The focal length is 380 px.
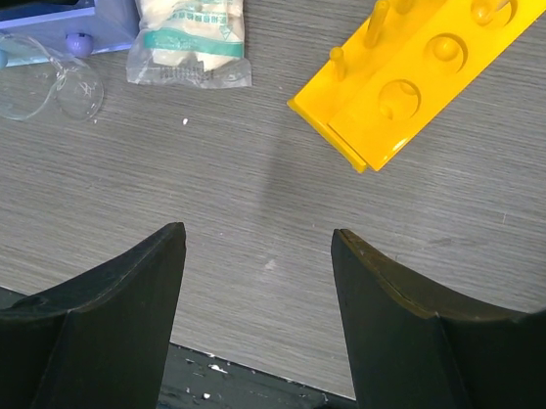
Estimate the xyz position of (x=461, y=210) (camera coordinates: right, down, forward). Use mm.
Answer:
(142, 5, 292)

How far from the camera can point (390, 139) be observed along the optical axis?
0.666 ft

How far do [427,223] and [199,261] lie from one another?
186 mm

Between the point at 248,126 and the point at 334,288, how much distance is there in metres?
0.147

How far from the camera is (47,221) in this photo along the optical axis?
13.32 inches

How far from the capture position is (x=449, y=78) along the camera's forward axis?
0.642 feet

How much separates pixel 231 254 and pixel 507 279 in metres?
0.214

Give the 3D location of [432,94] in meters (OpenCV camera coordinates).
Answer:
(0.082, -0.057, 0.198)

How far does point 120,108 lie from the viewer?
31.6cm

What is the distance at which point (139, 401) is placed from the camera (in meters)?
0.100

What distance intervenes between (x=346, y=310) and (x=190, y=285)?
0.225 m

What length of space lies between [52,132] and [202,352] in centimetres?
23.3

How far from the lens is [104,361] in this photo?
7.7cm

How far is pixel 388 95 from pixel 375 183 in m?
0.104

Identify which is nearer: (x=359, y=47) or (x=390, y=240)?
(x=359, y=47)

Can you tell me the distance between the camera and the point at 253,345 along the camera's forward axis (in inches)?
12.90

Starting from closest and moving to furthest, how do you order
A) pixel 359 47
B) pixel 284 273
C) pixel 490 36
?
pixel 490 36 → pixel 359 47 → pixel 284 273

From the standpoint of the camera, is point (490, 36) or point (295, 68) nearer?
point (490, 36)

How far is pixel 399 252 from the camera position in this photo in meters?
0.302

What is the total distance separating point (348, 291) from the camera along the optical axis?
0.123m

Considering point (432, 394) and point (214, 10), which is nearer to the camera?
point (432, 394)

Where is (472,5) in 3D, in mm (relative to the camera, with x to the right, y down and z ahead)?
(101, -101, 191)

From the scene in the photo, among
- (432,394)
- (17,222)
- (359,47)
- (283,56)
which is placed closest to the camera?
(432,394)
